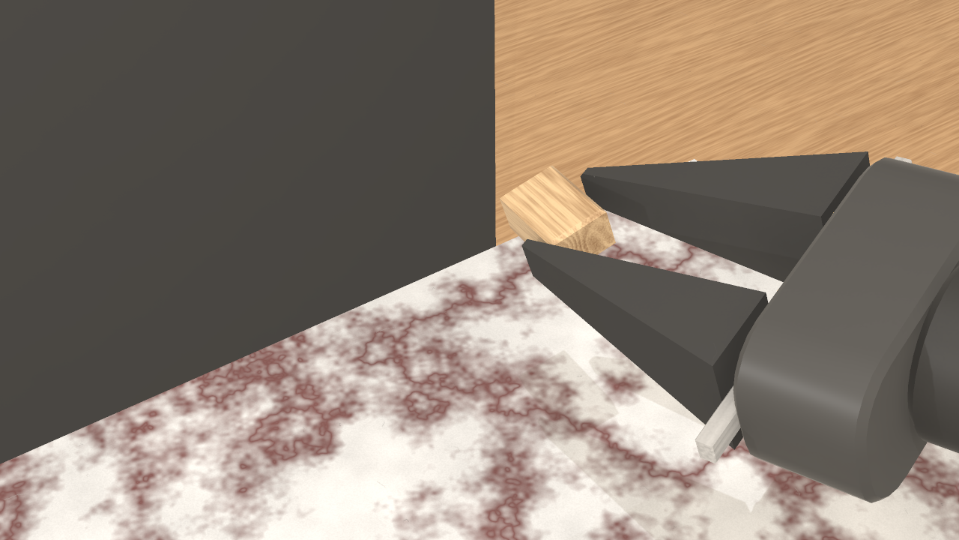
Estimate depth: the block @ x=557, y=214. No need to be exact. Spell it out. Five hundred twelve millimetres.
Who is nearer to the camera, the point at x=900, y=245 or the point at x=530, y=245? The point at x=900, y=245.
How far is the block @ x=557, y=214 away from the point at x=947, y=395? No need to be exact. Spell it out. One hundred fifty-two millimetres.
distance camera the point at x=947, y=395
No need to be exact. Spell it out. Four hundred twelve millimetres.
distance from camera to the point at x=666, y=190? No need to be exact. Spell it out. Five hundred one millimetres.
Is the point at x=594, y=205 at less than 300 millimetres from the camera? No.
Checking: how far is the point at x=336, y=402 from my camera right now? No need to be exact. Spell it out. Seven hundred seventy-eight millimetres.
